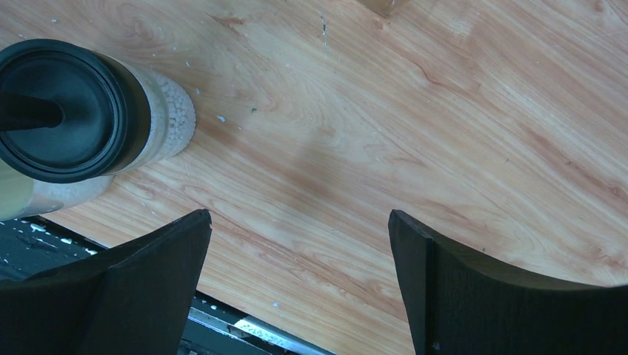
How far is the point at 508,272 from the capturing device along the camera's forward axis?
0.251 ft

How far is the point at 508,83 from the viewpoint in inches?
10.27

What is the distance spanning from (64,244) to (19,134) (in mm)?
157

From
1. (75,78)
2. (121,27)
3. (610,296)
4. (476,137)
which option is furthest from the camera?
(476,137)

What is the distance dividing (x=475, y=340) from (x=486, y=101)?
0.240 m

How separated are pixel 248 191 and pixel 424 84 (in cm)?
16.6

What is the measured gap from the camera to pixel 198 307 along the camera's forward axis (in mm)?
272

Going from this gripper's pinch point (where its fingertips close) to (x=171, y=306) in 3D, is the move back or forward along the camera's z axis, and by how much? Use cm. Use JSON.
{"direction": "back", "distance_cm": 4.1}

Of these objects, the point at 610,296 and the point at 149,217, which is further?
the point at 149,217

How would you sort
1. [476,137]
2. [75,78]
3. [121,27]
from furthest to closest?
[476,137]
[121,27]
[75,78]

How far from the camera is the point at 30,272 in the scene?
25.4 centimetres

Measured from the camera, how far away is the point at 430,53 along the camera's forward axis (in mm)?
252

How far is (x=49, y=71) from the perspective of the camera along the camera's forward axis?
13.1 centimetres

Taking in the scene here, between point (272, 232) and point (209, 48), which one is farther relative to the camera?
point (272, 232)

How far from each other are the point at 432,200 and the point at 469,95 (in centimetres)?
9.2

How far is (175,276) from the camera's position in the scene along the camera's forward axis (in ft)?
0.366

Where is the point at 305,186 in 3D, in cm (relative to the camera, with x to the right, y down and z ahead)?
(-0.5, 0.9, 26.1)

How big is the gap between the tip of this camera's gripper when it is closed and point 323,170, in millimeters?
115

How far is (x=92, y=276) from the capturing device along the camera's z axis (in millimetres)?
72

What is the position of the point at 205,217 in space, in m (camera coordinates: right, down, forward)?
(-0.048, 0.019, 0.145)

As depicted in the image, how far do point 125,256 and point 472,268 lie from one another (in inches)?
3.63

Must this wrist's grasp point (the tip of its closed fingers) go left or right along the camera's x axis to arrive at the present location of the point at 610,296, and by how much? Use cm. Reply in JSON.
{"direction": "right", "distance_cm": 4.6}

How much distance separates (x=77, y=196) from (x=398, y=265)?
212 mm

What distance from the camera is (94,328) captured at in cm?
7.1

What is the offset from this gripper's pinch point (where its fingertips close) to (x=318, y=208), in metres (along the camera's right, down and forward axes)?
(0.012, 0.008, 0.116)

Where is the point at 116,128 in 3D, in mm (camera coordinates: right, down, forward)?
(-85, -21, 138)
